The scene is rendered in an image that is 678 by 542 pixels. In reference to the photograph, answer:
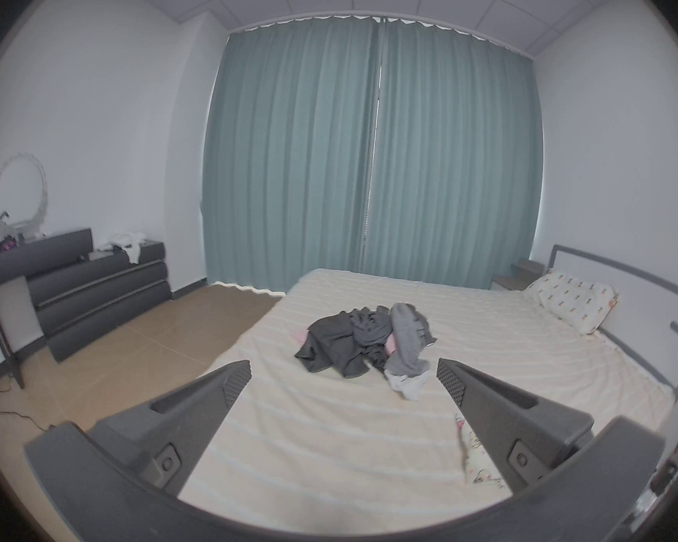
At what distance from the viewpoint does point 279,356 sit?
582 millimetres

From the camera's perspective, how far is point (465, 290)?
4.205 feet

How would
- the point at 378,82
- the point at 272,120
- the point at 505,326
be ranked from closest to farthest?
1. the point at 505,326
2. the point at 378,82
3. the point at 272,120

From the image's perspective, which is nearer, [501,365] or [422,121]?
[501,365]

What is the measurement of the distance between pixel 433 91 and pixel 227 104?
191.1cm

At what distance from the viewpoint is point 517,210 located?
1401 mm

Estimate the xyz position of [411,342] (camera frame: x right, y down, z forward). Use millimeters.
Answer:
(206, 207, 536)

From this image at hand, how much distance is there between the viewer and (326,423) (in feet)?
1.253

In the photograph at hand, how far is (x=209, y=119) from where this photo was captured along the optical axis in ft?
4.846

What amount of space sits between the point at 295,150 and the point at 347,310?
1396mm

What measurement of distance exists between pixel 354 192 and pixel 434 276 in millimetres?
1003

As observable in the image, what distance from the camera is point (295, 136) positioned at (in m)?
1.470

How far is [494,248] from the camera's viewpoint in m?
1.538

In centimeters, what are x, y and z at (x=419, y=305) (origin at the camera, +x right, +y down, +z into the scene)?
(43.5, 18.6, 102.7)

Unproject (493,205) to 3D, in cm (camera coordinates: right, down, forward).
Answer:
(135.6, -56.6, 141.8)

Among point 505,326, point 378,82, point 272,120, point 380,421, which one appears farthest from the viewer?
point 272,120

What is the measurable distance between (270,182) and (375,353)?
1630mm

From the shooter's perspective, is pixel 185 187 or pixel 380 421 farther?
pixel 185 187

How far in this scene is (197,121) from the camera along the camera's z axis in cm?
136.8

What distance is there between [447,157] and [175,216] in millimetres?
2420

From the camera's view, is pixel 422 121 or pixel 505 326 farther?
pixel 422 121

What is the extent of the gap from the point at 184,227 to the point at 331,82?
1864mm

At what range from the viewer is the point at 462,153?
133.7 centimetres
